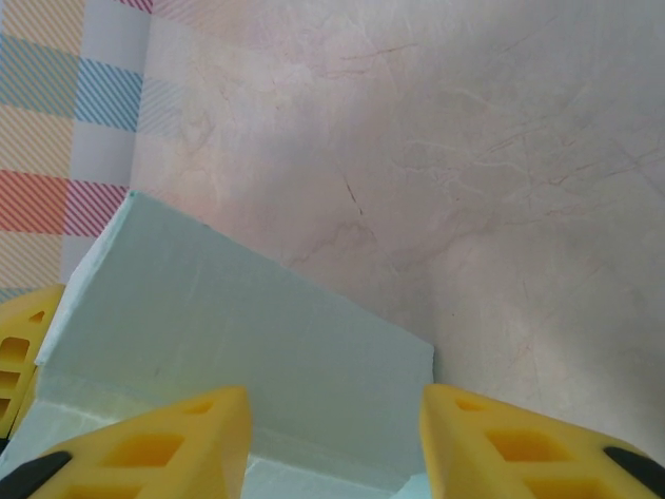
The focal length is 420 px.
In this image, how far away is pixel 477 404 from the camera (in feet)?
0.259

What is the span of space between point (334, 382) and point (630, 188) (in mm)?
85

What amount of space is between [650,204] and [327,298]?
3.14 inches

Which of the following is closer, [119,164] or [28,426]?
[28,426]

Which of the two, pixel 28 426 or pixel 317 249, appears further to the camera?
pixel 317 249

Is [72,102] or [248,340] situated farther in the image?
[72,102]

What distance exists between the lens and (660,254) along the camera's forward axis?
0.294 feet

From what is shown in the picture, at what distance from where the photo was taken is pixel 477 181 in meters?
0.128

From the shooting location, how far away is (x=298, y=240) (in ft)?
0.688

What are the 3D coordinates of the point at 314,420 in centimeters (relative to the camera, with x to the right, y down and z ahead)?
(-0.4, 4.3, 10.3)

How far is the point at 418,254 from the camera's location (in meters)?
0.145

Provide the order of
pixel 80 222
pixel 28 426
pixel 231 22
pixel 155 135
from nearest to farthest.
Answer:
pixel 28 426
pixel 231 22
pixel 155 135
pixel 80 222

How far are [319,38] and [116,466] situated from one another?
0.659ft

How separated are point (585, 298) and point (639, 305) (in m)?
0.011

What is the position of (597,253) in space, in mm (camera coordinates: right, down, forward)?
(64, 1, 100)

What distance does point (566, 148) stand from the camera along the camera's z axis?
0.107 metres

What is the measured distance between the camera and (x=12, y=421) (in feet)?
0.556

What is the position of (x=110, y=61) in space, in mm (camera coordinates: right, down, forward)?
(-326, -275, 596)

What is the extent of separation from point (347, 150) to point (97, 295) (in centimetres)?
12.5

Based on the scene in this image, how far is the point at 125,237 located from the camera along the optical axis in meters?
0.088

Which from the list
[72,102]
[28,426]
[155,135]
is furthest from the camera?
[72,102]

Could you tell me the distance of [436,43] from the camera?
14.4 centimetres

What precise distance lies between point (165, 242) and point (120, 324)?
0.020 metres
